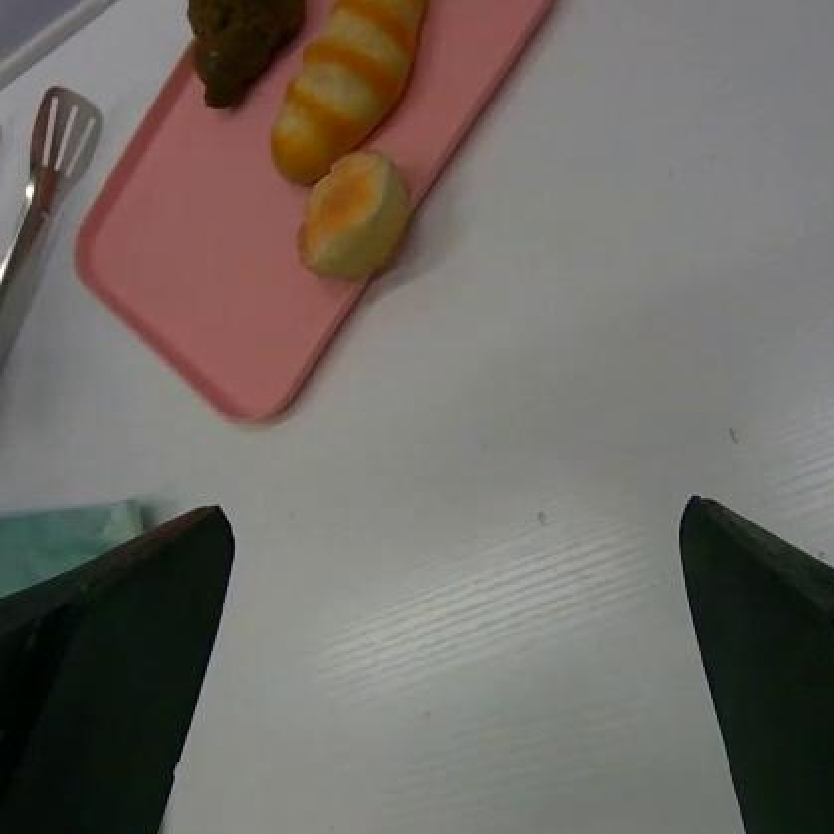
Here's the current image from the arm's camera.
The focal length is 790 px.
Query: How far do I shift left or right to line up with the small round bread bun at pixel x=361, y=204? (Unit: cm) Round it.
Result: About 5 cm to the left, I think.
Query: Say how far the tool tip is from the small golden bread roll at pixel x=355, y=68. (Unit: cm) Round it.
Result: It measures 33 cm.
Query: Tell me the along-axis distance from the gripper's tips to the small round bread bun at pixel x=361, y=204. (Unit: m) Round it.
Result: About 0.23 m, forward only.
